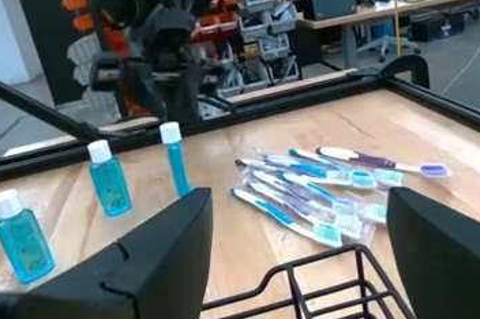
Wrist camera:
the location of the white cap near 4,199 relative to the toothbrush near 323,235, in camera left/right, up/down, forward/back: 297 mm left, 30 mm up and 11 mm forward
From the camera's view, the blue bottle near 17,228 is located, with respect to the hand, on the left.
